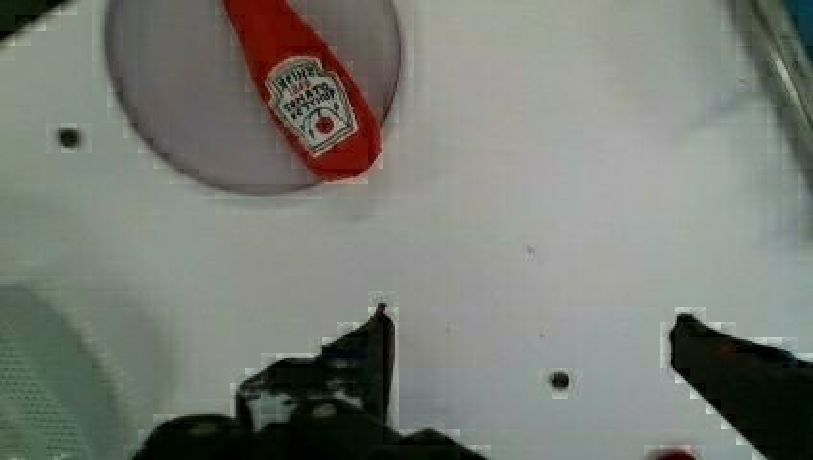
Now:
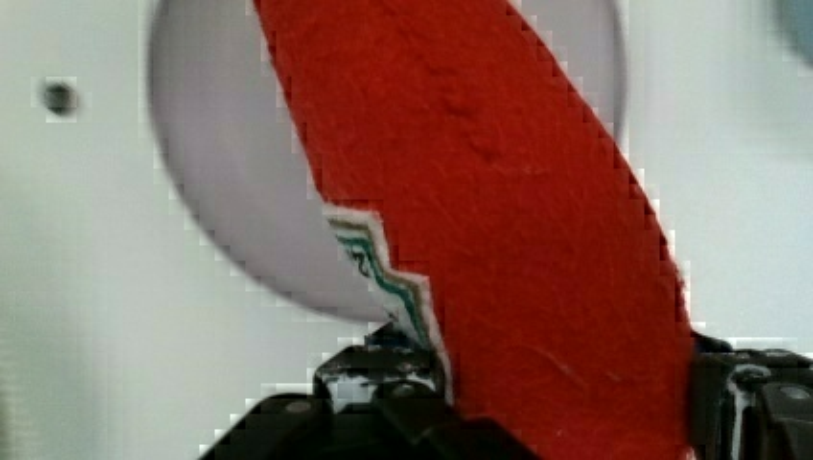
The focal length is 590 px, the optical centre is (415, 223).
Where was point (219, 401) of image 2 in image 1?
out of view
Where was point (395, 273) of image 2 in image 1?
moved
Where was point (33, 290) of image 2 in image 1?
out of view
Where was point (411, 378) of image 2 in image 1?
on the gripper
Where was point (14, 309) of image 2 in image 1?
out of view
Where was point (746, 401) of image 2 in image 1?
on the gripper
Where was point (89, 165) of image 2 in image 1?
hidden
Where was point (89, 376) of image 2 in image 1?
out of view
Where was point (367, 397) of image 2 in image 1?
on the gripper
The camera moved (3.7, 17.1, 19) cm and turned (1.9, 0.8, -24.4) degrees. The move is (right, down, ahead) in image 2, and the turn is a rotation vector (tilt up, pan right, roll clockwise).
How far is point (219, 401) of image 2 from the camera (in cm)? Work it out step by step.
Same point in image 1: out of view, so can't triangulate
Depth ≈ 29.8 cm
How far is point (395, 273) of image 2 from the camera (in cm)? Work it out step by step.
Same point in image 1: it moved, so can't triangulate
Depth ≈ 12.5 cm
